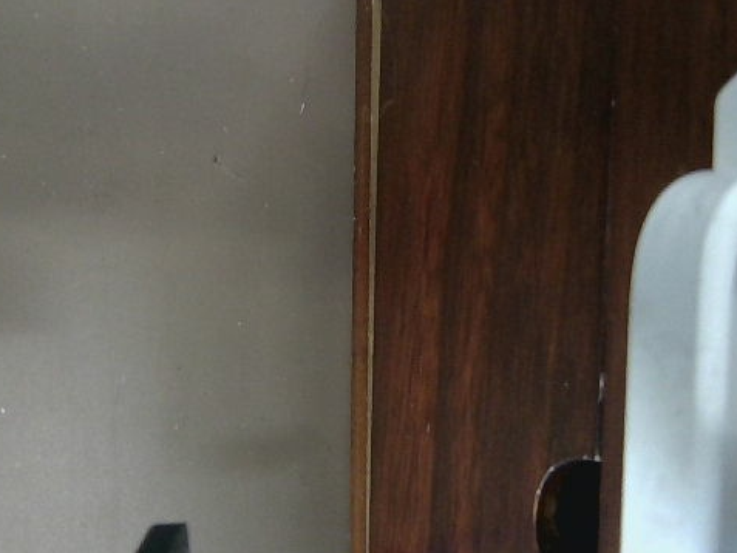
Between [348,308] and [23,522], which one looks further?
[348,308]

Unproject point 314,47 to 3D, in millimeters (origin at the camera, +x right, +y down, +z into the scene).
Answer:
(-19, -79, 246)

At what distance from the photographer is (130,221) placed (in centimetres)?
21.9

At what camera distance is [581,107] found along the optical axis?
0.556ft

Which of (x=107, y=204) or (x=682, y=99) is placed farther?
(x=107, y=204)

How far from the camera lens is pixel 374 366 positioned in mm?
252

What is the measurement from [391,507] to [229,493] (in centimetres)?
5.6

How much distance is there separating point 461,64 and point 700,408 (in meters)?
0.123

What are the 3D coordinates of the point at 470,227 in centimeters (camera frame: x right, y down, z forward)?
(2.9, -1.4, 20.6)

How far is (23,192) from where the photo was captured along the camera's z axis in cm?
20.3

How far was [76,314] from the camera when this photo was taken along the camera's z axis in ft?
0.700

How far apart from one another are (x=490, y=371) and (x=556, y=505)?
0.039m

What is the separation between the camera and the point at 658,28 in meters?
0.151

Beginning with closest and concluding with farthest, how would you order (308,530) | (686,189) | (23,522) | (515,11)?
(686,189) < (515,11) < (23,522) < (308,530)

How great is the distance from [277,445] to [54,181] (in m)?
0.115

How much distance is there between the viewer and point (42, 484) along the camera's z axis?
21.3 cm

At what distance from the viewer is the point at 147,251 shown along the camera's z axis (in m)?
0.223

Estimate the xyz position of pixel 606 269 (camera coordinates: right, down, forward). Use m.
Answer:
(0.055, -0.002, 0.165)

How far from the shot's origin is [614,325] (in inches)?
6.48

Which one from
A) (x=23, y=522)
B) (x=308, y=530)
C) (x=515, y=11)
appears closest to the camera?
(x=515, y=11)

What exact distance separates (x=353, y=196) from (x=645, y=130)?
12.3 cm

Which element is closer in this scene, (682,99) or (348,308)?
(682,99)

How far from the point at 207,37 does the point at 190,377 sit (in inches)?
4.33
